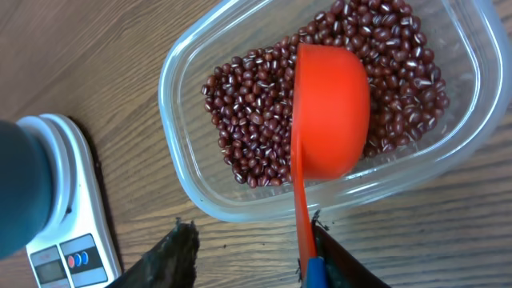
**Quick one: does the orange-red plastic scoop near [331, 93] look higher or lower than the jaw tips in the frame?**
Higher.

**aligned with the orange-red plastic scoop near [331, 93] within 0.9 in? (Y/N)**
N.

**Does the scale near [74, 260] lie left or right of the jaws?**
left

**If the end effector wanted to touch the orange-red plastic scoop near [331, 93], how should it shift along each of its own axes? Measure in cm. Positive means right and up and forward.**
3.4, 4.4, 4.1

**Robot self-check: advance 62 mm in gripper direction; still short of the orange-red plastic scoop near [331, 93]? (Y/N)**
N.

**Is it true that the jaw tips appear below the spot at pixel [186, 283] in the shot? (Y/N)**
N.

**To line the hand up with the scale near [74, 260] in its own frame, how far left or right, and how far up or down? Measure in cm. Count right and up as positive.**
-20.9, -17.6

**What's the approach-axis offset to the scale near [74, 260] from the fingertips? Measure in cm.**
14.1

